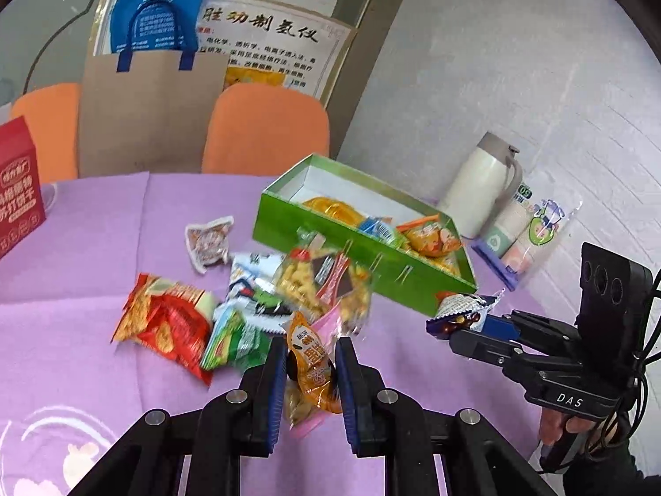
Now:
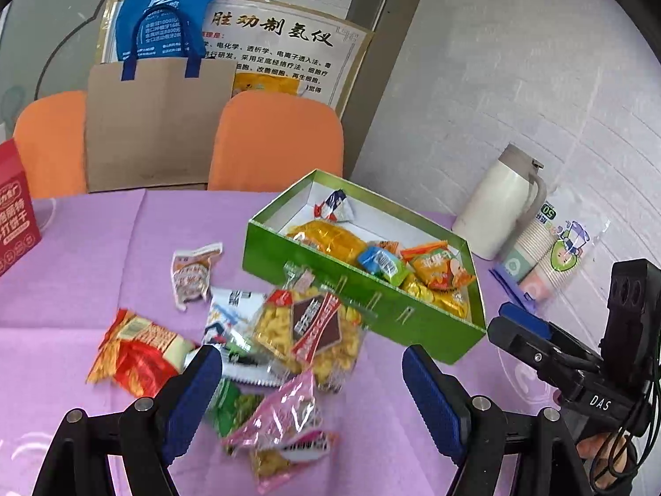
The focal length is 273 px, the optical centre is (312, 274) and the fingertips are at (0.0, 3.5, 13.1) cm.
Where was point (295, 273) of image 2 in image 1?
[308, 236]
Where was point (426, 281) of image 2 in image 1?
[419, 249]
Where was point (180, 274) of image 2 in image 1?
[198, 241]
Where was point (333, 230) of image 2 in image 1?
[334, 205]
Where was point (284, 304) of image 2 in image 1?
[304, 259]
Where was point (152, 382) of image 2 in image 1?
[186, 332]
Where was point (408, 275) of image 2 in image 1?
[403, 244]
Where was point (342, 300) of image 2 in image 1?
[350, 260]
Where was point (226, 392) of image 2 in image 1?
[259, 340]
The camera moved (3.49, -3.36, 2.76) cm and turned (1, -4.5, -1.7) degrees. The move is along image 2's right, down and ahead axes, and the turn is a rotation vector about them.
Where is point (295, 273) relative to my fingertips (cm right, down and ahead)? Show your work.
Match in image 1: (308, 236)
Lens distortion: small
Without the rotation = (308, 236) rotated by (-1, 4.5, 1.7) degrees = (331, 241)
Disparity in x = 331 − 295 = 36 px
Pixels from centre = 331 − 312 = 19 px
Depth = (focal length × move right − pixels from centre × move ahead) / disparity = (273 × 3.49 − 19 × 2.76) / 36 = (952.77 − 52.44) / 36 = 900.33 / 36 = 25.0 cm
Right of the camera = (x − centre x) × depth / focal length = (295 − 312) × 25.0 / 273 = -1.6 cm
Down from the camera = (y − centre y) × depth / focal length = (273 − 274) × 25.0 / 273 = -0.1 cm
From the fingertips = (right, down, depth) − fingertips = (-1.6, -0.1, 25.0) − (0.0, 3.5, 13.1) = (-1.6, -3.6, 11.9) cm
If I closed now, would that point be between the fingertips? no
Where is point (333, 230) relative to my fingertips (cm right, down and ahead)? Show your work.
Match in image 1: (334, 205)
Lens distortion: small
Without the rotation = (334, 205) rotated by (-1, 4.5, 1.7) degrees = (358, 210)
Disparity in x = 358 − 333 = 25 px
Pixels from centre = 358 − 312 = 46 px
Depth = (focal length × move right − pixels from centre × move ahead) / disparity = (273 × 3.49 − 46 × 2.76) / 25 = (952.77 − 126.96) / 25 = 825.81 / 25 = 33.0 cm
Right of the camera = (x − centre x) × depth / focal length = (333 − 312) × 33.0 / 273 = 2.5 cm
Down from the camera = (y − centre y) × depth / focal length = (230 − 274) × 33.0 / 273 = -5.3 cm
From the fingertips = (right, down, depth) − fingertips = (2.5, -5.3, 33.0) − (0.0, 3.5, 13.1) = (2.5, -8.8, 19.9) cm
If I closed now, would that point be between the fingertips? no
